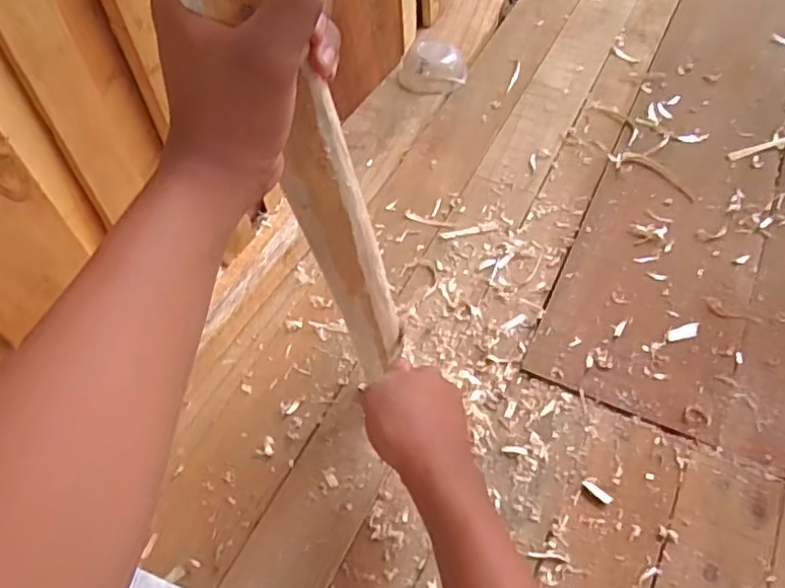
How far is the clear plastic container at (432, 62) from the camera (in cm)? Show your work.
Edges: (398, 71), (467, 71)
True size ≈ 9.9 cm
Size in pixels = 467 − 398 = 69 px
Focal length ≈ 630 px
Distance = focal length × true size ÷ size in pixels = 630 × 9.9 ÷ 69 = 90.4 cm
